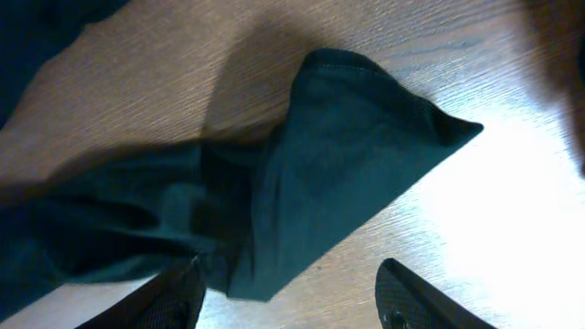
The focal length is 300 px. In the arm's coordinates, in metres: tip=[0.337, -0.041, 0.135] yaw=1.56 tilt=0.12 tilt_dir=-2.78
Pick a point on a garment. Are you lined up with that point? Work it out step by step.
Garment: at (330, 185)
Going straight down, the gripper lands at: (296, 172)
Gap right in the image ≈ 0.021 m
Gap up in the image ≈ -0.009 m
Image right, in the arm's axes = (cos(yaw), sin(yaw)) = (cos(1.56), sin(1.56)) = (0.011, 1.000)
Image up, in the arm's axes = (-sin(yaw), cos(yaw)) = (-1.000, 0.011)
Move = gap right × image right + gap up × image up = 0.021 × (0.011, 1.000) + (-0.009) × (-1.000, 0.011) = (0.009, 0.021) m
Target = tip + move = (0.337, -0.041) + (0.009, 0.021) = (0.346, -0.020) m
Distance to move = √(0.009² + 0.021²) = 0.023 m
Lined up (within 0.02 m)? 0.023 ≥ 0.02, so no
